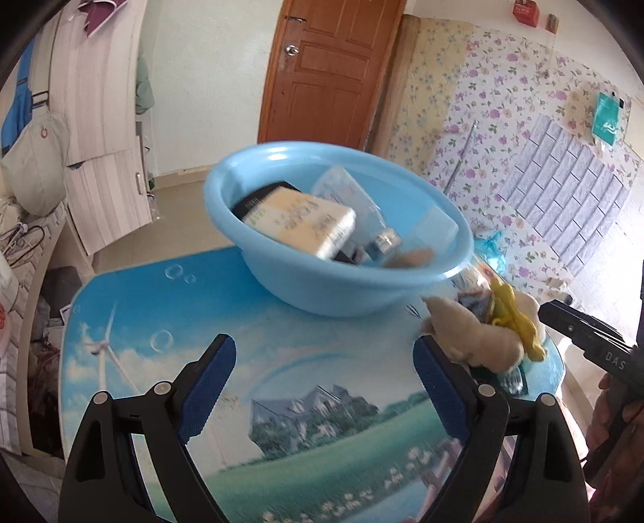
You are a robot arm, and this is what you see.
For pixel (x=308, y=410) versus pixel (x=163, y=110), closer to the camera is pixel (x=308, y=410).
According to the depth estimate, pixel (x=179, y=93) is 931 millimetres from the camera.
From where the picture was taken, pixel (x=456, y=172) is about 1185 millimetres away.
